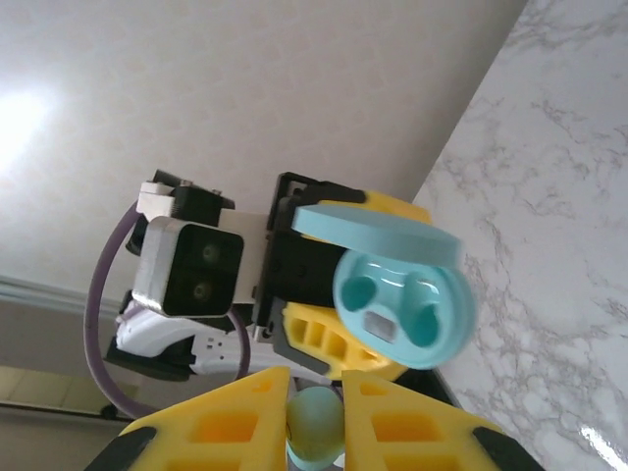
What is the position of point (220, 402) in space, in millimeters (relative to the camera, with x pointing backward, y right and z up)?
(-72, -18, -31)

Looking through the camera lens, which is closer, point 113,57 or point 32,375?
point 113,57

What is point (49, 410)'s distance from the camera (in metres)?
2.79

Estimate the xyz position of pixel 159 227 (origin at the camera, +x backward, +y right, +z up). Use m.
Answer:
(-0.165, -0.066, 0.005)

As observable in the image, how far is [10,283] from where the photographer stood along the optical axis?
2.335 ft

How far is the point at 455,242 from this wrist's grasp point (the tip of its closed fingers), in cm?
5.4

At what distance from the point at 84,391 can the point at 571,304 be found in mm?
3491

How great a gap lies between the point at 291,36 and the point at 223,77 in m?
0.13

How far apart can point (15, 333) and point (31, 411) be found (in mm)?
1054

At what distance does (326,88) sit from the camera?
66.9 centimetres

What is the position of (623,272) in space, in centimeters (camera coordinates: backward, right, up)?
(-37.1, 29.9, -3.3)

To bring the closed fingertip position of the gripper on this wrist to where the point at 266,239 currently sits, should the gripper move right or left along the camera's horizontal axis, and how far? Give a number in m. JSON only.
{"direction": "left", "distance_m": 0.027}

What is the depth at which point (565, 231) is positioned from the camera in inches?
17.24

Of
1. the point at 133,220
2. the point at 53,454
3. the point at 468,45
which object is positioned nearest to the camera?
the point at 133,220

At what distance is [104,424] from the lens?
289.1 cm

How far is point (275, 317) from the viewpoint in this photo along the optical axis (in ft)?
0.63

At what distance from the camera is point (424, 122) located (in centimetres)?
73.9

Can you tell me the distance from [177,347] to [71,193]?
1.150ft

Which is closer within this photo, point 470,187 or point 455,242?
point 455,242

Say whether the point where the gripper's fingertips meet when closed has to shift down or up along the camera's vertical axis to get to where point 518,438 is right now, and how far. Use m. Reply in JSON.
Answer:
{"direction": "down", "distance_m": 0.182}

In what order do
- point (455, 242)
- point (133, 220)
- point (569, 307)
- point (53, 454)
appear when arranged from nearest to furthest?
point (455, 242) < point (133, 220) < point (569, 307) < point (53, 454)

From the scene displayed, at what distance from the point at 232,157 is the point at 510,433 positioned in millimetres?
575

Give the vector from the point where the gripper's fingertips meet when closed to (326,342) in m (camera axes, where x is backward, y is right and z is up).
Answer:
(-0.074, 0.005, -0.010)

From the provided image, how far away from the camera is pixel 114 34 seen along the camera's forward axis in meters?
0.56

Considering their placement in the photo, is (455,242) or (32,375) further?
(32,375)

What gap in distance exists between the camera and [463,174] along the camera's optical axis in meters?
0.63

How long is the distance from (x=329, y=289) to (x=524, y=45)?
23.32 inches
